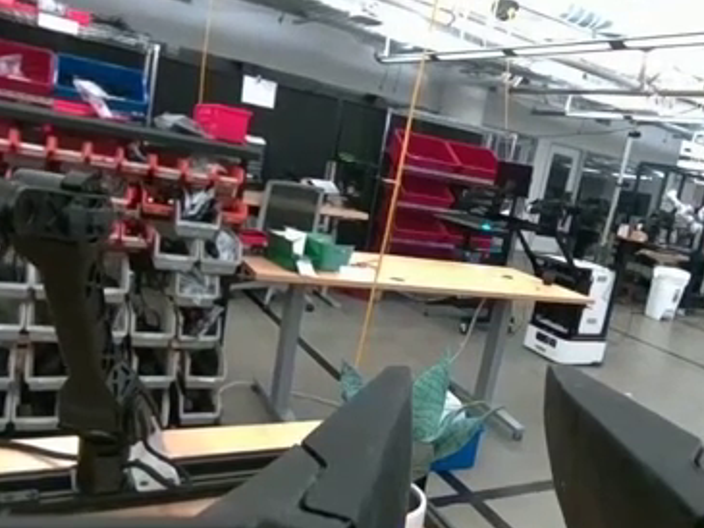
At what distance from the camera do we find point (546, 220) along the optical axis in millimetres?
4986

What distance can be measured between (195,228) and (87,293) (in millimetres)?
1694

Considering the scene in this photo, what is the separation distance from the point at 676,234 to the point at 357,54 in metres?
3.428

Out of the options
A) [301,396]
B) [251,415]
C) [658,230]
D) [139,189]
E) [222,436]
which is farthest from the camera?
[658,230]

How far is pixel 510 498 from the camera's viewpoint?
2.587m

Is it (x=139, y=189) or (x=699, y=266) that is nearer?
(x=139, y=189)

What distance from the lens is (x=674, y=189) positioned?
18.541 feet

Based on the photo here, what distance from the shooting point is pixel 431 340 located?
4.391m

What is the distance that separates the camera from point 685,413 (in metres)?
3.776

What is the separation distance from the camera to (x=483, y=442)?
3.059 meters

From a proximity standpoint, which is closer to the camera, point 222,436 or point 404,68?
point 222,436

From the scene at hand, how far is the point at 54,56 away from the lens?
370.1cm

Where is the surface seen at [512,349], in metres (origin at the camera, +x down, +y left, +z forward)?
(0.653, -1.221, 4.641)

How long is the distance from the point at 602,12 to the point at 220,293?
4102 millimetres

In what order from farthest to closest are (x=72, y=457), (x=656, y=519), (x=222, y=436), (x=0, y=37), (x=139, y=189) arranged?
(x=0, y=37) → (x=139, y=189) → (x=222, y=436) → (x=72, y=457) → (x=656, y=519)

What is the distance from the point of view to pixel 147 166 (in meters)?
2.231

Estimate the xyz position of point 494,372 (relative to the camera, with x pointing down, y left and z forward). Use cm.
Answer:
(58.5, -76.8, 327.8)

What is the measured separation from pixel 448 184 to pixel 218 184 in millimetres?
3268

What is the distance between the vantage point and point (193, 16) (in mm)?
5253

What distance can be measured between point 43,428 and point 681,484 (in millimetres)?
2490

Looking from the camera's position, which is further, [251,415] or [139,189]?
[251,415]

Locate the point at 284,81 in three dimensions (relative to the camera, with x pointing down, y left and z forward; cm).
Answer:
(-144.8, 52.5, 509.3)

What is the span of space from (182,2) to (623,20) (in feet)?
11.635
